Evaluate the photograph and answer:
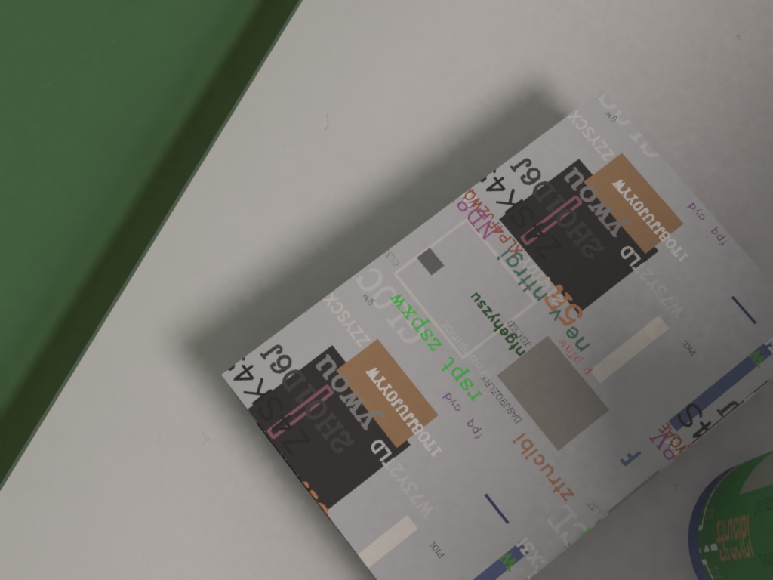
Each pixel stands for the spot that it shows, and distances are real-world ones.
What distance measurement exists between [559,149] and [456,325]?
75mm

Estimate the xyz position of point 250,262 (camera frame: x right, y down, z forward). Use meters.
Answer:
(-0.051, -0.010, 0.474)

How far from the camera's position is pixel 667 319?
0.43m

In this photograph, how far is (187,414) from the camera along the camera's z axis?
459 millimetres

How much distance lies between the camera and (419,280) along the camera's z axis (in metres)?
0.44

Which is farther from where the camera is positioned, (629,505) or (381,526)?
(629,505)

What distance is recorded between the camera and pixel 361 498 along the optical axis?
1.374ft

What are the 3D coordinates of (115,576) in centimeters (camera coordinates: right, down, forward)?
(-9.6, 10.2, 44.5)

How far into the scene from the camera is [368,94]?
1.613ft

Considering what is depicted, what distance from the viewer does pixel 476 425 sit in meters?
0.42

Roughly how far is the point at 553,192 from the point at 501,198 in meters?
0.02

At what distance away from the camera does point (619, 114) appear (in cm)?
45.4

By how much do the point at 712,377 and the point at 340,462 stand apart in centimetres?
13.1

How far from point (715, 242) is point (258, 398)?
170mm

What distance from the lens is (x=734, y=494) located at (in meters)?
0.40

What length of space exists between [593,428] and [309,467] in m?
0.10

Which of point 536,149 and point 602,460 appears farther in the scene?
point 536,149

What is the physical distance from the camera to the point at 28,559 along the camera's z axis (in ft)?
1.46

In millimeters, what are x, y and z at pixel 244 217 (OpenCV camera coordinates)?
(-54, -28, 478)

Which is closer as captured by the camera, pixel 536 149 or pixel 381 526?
pixel 381 526

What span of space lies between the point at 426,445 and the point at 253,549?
7.7 centimetres
